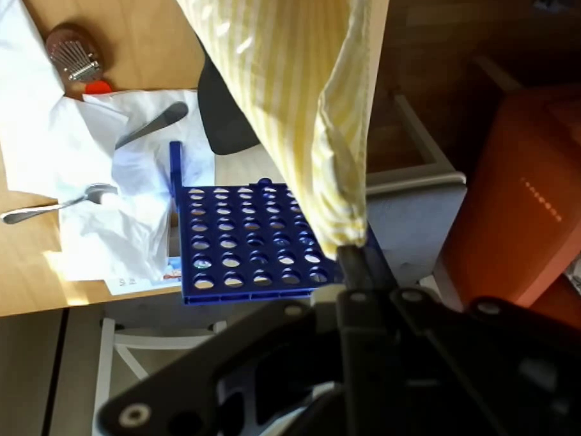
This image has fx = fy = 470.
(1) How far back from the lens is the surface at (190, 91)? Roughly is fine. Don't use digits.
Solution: five hundred ninety-five millimetres
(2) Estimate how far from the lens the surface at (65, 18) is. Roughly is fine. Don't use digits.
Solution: five hundred ten millimetres
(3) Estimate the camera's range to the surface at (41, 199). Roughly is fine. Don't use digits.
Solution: six hundred fifty-five millimetres
